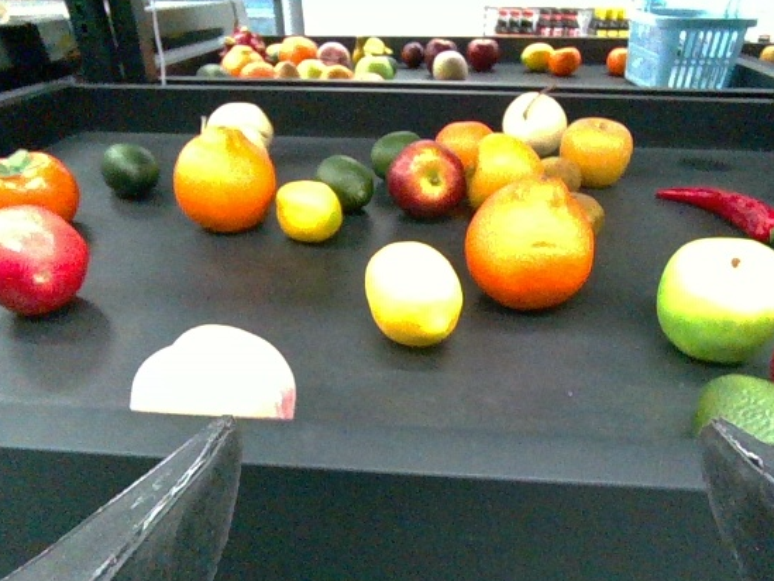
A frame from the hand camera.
> Need the left-right offset of the big orange wrt the fingertips. [mm]
Right by 69 mm
> gap between jaw tips and the lemon in mm?
269 mm
> From the fingertips, how far forward (along the gripper axis) is the big orange in mm?
295 mm
